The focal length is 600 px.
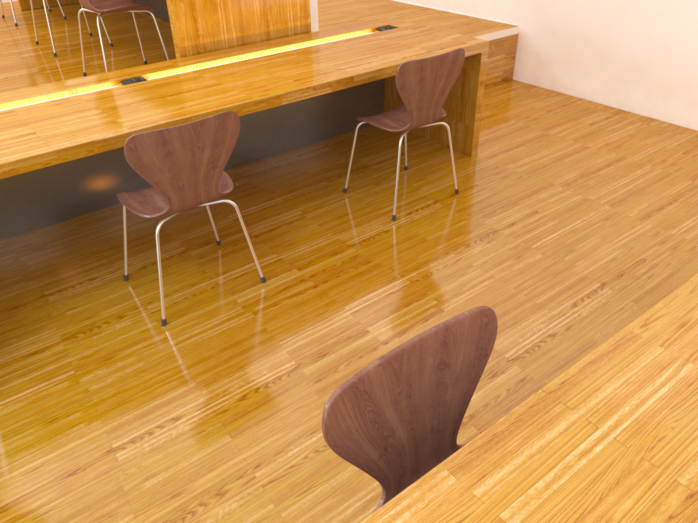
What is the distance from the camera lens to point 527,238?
2581 mm

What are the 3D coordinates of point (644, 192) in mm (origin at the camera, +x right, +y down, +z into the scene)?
(1423, -333, 2912)

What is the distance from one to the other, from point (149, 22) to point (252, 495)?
407cm

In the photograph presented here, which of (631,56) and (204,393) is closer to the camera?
(204,393)

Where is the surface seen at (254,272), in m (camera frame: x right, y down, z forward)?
(-0.38, 0.04, 2.40)

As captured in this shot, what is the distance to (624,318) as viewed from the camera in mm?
2119

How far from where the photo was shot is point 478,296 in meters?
2.24

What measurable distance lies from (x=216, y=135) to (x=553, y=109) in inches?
106

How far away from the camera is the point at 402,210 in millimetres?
2809

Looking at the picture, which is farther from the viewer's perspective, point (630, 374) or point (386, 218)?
point (386, 218)

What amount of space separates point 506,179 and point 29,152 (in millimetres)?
2142

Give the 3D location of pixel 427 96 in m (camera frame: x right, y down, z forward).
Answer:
(0.33, -0.70, 2.54)

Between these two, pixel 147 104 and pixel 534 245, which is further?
pixel 534 245

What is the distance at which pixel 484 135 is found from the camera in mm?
3559

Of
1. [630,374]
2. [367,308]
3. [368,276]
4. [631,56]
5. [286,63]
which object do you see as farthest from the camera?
[631,56]

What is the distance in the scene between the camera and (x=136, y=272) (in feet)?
7.94

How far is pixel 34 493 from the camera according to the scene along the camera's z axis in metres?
1.57

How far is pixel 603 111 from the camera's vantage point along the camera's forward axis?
12.7 feet

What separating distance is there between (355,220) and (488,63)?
2119mm

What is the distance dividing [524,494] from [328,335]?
49.9 inches

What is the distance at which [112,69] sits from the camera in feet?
11.5

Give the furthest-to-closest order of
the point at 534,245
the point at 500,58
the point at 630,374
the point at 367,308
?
1. the point at 500,58
2. the point at 534,245
3. the point at 367,308
4. the point at 630,374

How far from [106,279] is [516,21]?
3354 millimetres
